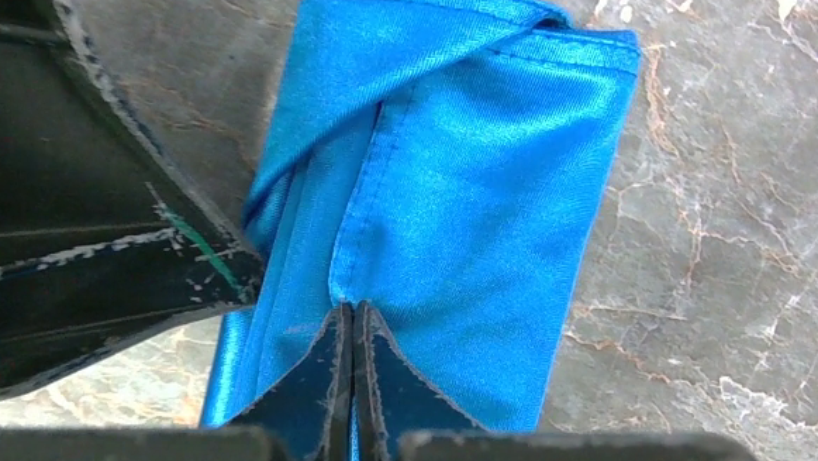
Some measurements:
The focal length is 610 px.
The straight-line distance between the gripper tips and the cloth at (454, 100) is 6 cm.
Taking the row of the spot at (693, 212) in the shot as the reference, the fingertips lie below it.
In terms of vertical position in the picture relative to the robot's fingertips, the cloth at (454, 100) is further up.
